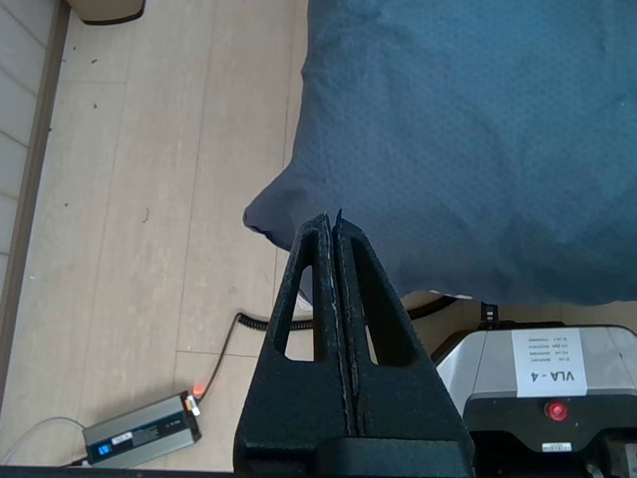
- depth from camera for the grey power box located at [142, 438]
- Depth: 84.7 centimetres.
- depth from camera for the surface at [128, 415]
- Depth: 85.3 centimetres.
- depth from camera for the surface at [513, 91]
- Depth: 37.8 centimetres.
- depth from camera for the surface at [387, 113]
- Depth: 38.1 centimetres.
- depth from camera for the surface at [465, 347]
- Depth: 71.6 centimetres.
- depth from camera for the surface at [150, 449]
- Depth: 84.5 centimetres.
